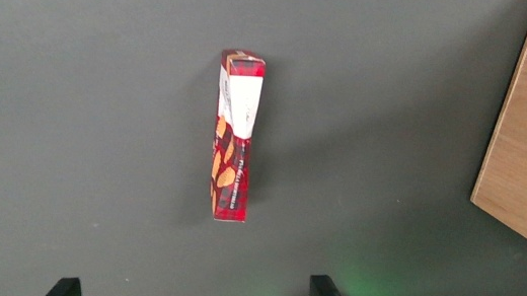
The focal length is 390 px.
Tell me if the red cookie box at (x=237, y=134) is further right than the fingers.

Yes

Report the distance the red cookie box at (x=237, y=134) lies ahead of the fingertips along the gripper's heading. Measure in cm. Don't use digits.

Thirty-two centimetres

